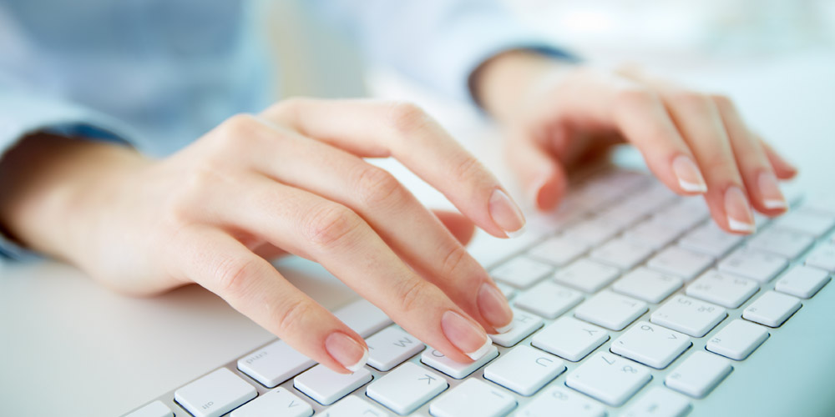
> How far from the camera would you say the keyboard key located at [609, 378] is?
15.5 cm
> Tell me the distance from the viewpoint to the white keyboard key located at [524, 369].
16.1 cm
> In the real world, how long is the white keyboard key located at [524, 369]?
1.6 cm
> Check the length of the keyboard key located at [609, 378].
1.7 cm
